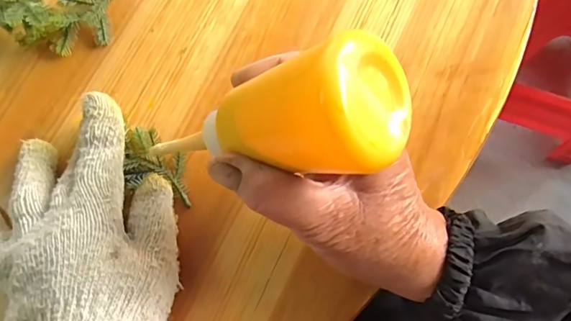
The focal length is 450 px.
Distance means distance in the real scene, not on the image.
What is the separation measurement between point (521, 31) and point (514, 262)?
0.632 ft

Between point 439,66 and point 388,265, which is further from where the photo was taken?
point 439,66

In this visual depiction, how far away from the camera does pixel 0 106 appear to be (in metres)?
0.335

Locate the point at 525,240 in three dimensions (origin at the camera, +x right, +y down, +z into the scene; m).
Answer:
(0.122, 0.040, 0.227)

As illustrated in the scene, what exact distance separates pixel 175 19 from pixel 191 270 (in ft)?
0.630

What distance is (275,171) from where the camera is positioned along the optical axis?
20.0 cm

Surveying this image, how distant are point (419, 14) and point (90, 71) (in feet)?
0.839

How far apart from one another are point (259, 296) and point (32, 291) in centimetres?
13.2

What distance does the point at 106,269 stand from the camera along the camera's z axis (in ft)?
0.795

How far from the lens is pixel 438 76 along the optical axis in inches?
12.97

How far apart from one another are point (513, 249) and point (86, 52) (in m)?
0.320

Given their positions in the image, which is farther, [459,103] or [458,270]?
[459,103]

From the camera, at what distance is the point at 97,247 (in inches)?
9.76

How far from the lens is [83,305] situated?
0.234 m

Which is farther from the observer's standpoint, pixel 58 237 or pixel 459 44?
pixel 459 44

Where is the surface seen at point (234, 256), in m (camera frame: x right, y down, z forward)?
(-0.034, 0.065, 0.301)

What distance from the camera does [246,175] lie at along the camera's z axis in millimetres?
201

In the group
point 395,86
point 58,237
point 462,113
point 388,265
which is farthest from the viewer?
point 462,113

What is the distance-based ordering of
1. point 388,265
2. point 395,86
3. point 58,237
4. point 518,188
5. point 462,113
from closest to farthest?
point 395,86 < point 388,265 < point 58,237 < point 462,113 < point 518,188

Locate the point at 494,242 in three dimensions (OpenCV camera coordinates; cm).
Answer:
(10.9, 4.3, 23.3)

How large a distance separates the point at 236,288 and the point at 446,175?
0.530 feet

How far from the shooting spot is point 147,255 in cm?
25.8

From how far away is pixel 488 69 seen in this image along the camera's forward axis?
32.7cm
